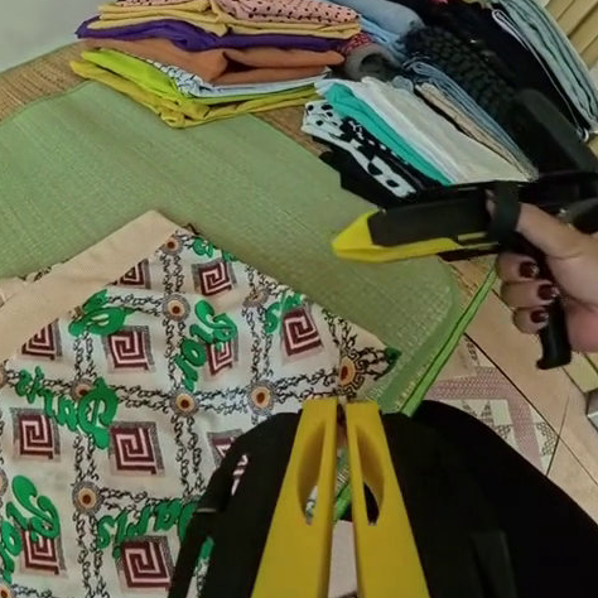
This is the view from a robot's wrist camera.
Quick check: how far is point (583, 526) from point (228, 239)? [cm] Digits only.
52.9
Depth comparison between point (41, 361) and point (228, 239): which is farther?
point (228, 239)
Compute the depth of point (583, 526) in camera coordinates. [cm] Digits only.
23.4
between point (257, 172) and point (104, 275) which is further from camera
point (257, 172)
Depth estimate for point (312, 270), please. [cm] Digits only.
46.1
